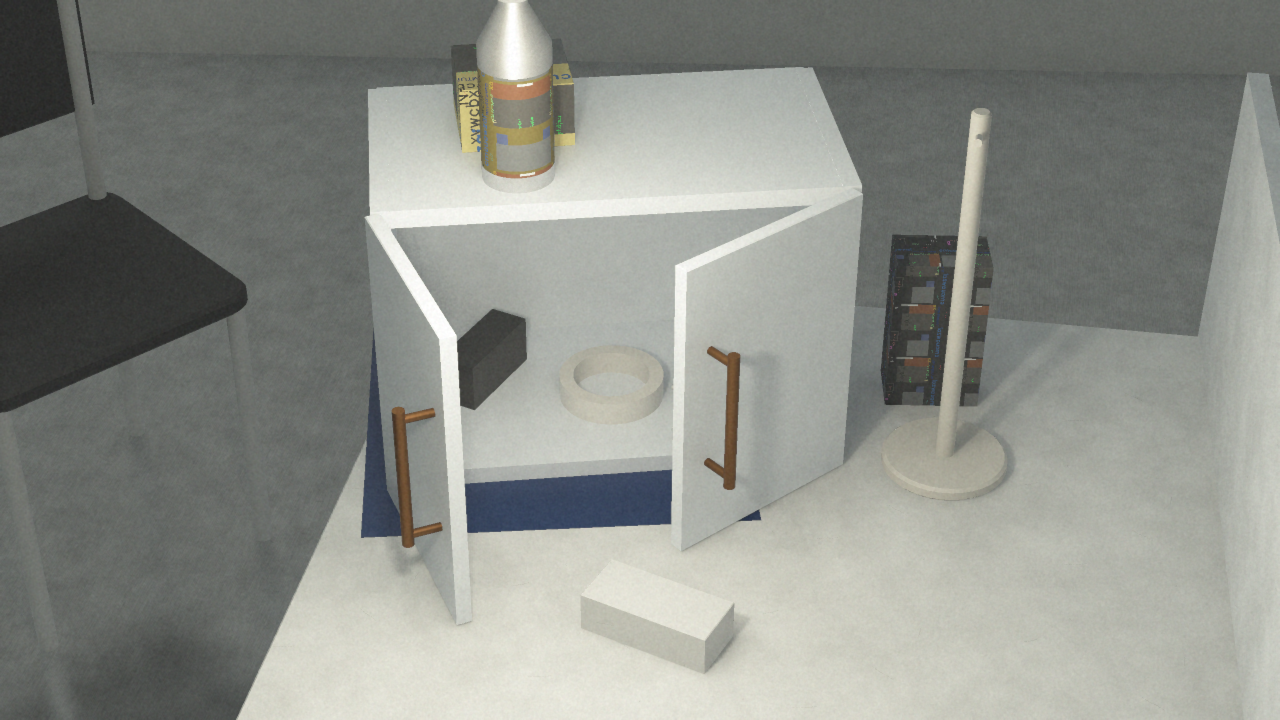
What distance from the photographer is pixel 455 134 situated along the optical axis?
6.192 ft

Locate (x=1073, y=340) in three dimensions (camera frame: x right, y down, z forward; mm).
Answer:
(457, -21, 2153)

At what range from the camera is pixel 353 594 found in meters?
1.811

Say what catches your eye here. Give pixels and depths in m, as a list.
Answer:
- box (928, 319): 1.995 m
- block (489, 355): 2.011 m

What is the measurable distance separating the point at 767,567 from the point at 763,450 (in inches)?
4.26

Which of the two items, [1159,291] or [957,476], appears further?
[1159,291]

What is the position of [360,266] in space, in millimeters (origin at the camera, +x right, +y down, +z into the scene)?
(-536, -179, 3918)

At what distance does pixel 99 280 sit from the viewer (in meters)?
3.004

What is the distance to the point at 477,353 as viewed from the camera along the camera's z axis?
2.008 m

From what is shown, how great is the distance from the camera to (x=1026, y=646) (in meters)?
1.758

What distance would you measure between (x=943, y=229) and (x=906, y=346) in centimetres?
207.1

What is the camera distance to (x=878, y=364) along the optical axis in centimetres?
211.4

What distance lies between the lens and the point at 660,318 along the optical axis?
214.9 cm

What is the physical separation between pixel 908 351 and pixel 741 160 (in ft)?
0.974

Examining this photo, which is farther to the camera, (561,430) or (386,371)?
(561,430)

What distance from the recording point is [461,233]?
2.063 metres

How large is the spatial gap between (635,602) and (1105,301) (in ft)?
7.480
